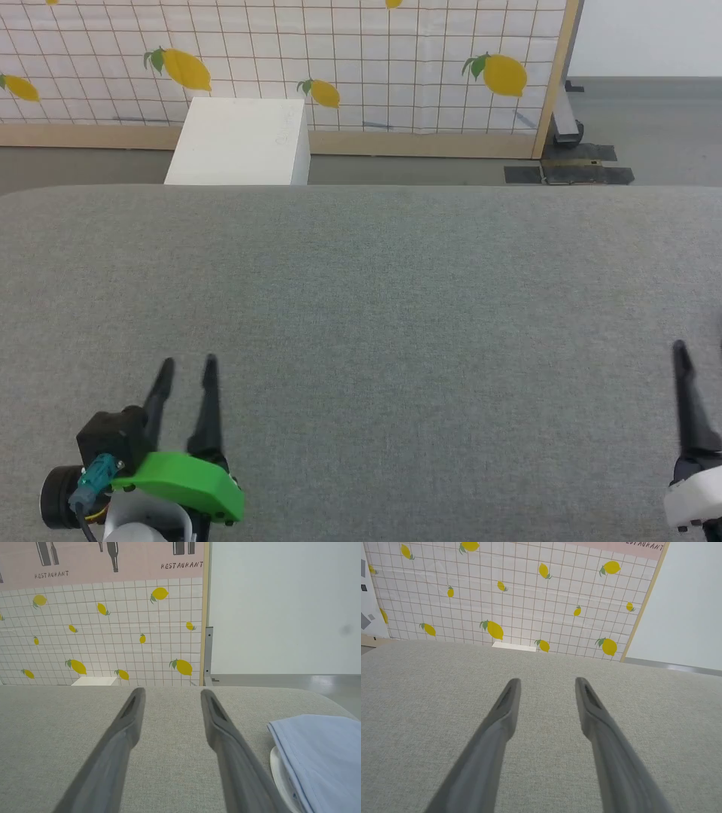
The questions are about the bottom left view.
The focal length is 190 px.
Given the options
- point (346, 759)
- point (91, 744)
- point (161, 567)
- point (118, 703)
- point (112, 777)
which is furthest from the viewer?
point (161, 567)

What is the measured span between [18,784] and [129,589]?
790 mm

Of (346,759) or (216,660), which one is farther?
(216,660)

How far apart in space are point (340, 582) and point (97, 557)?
1.130m

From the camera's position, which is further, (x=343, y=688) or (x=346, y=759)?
(x=343, y=688)

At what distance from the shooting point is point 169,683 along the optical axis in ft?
3.272

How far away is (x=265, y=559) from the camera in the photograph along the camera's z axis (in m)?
0.874

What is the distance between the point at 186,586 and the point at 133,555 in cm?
25.1

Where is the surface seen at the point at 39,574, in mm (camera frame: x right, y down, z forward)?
(-641, -471, 778)

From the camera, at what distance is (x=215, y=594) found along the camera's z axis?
94.8cm

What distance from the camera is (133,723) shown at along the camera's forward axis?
8.6 cm

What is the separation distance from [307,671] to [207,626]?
65.1 cm

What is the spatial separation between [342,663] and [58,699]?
1.383 m

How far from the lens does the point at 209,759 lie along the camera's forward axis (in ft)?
0.853

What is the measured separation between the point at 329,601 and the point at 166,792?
116.8cm

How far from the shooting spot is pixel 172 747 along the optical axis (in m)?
0.277

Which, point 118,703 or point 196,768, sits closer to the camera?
point 196,768

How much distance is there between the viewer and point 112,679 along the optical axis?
990 mm

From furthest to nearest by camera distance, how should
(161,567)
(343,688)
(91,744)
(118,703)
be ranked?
(343,688) → (161,567) → (118,703) → (91,744)

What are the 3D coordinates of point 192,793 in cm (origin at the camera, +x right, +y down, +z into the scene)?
(1.4, 13.6, 21.8)

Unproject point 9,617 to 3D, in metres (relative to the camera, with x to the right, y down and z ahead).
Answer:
(-0.886, -0.315, 0.874)

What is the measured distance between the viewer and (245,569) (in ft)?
2.938

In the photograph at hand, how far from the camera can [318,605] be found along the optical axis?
95.6 cm
